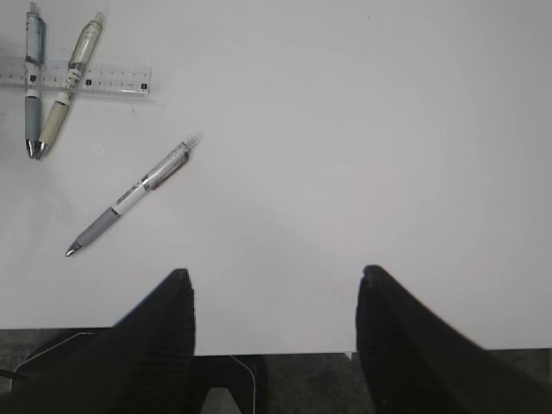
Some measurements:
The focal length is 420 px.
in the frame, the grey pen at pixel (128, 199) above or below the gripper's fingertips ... above
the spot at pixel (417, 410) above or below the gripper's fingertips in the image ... below
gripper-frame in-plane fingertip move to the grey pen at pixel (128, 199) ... 12 centimeters to the left and 9 centimeters down
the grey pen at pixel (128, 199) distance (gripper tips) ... 28 centimeters
